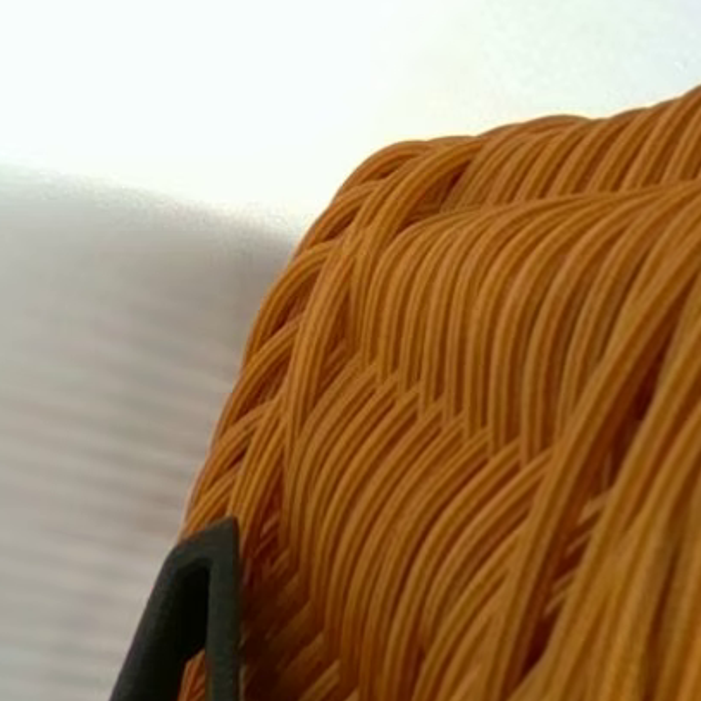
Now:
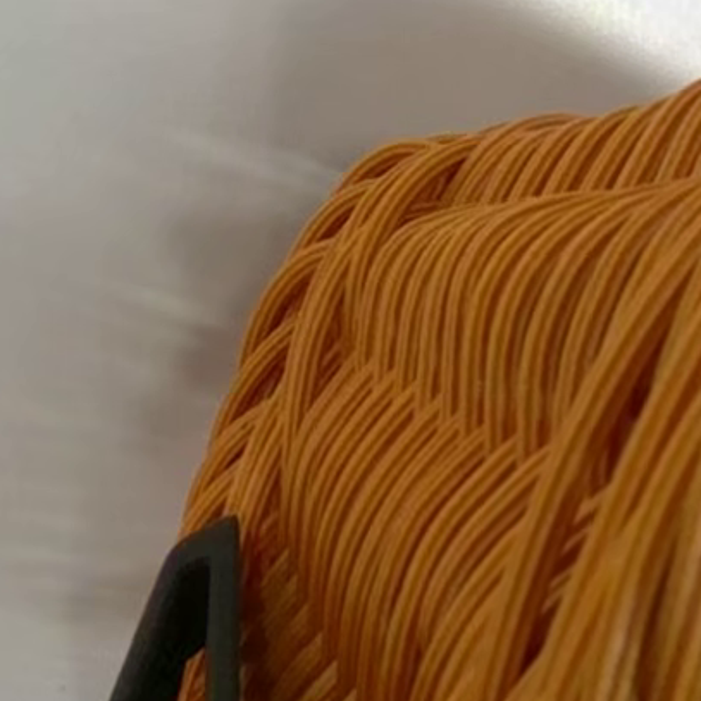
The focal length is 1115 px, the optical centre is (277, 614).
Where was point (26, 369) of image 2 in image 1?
[149, 439]
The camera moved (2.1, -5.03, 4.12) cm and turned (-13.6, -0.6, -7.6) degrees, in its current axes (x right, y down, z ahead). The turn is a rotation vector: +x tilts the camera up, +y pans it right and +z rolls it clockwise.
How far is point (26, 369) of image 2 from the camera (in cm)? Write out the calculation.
Same point in image 1: (149, 439)
Lens distortion: small
Corrected for the turn = (149, 439) rotated by (13.6, 0.6, 7.6) degrees = (197, 137)
Shift in y = 137 - 369 = -232 px
Pixels from centre = 137 - 614 = -477 px
Depth = (focal length * move down - pixels from centre * move ahead) / shift = (1115 * (-5.03) - (-477) * 4.12) / (-232) = (-5608.45 - (-1965.24)) / (-232) = -3643.21 / (-232) = 15.7 cm
